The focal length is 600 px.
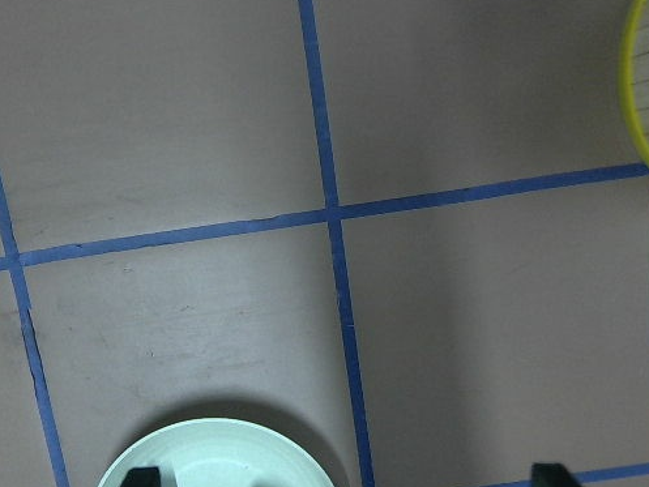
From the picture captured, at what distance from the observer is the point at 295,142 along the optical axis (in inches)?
17.36

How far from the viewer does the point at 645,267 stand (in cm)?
46.7

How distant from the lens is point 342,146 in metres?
0.443

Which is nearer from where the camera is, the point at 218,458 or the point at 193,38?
the point at 193,38

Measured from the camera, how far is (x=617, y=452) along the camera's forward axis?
0.486m

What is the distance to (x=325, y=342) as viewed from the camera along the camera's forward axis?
1.515ft

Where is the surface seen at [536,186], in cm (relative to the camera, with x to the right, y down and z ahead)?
(15.5, -4.2, 45.4)

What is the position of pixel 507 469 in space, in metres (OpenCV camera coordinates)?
(0.146, 0.180, 0.483)

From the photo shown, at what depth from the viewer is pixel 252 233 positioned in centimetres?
44.8

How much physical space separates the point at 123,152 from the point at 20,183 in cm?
8.0

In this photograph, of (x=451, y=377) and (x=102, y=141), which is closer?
(x=102, y=141)

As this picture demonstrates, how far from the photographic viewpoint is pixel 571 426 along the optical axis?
481mm

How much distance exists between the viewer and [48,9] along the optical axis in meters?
0.419

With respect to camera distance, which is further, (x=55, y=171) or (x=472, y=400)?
(x=472, y=400)

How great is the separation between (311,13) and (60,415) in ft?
1.170

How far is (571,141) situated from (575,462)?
252mm

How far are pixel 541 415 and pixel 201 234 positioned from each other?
0.299 m

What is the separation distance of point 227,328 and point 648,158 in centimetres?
32.9

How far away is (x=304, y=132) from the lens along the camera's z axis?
1.445ft

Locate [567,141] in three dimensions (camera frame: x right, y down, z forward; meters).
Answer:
(0.177, -0.074, 0.451)

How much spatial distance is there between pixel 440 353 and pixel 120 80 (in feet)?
1.022
